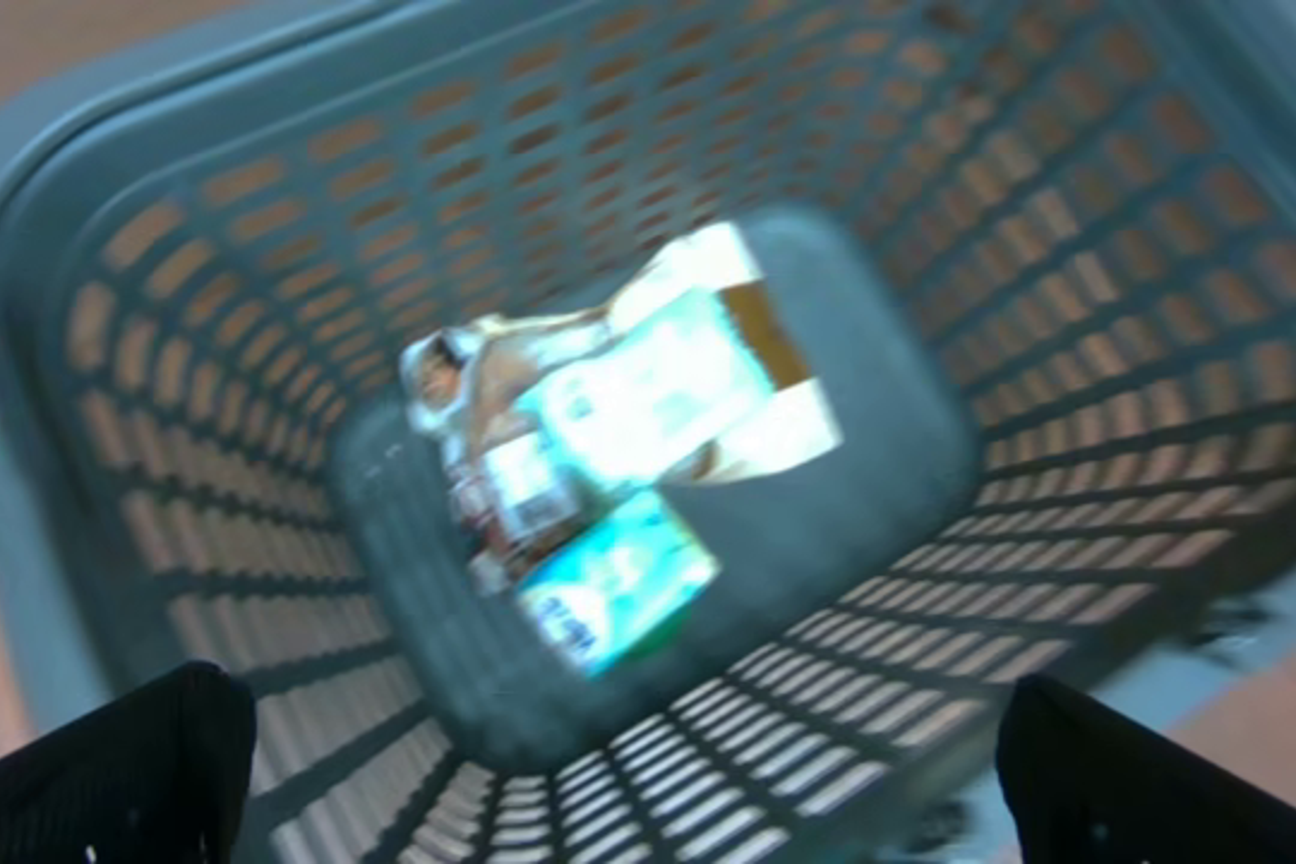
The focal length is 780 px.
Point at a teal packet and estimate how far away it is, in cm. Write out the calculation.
Position in the image: (610, 589)
Opposite edges: (547, 643), (693, 533)
Size in the image = √((693 − 547)² + (643 − 533)²) = 183 px
Actual size ≈ 7.8 cm
Depth = focal length × actual size / size in the image = 780 × 7.8 / 183 = 33.2 cm
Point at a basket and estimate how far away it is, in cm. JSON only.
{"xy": [1042, 188], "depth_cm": 36.3}
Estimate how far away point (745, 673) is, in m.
0.402
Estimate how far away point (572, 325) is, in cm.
44.0
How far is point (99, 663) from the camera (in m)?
0.181
